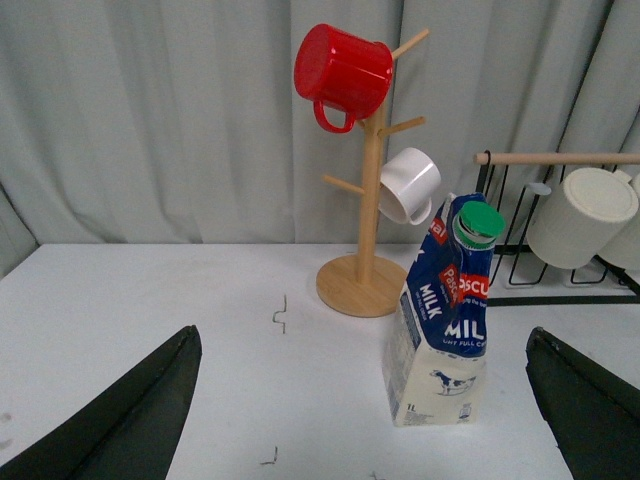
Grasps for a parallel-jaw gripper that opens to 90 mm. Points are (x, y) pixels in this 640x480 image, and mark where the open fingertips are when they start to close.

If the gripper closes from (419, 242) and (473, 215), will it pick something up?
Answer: Yes

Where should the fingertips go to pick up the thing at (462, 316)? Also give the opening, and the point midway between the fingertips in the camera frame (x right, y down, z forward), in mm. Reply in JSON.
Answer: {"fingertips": [[417, 240], [527, 272]], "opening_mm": 74, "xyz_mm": [101, 6, 271]}

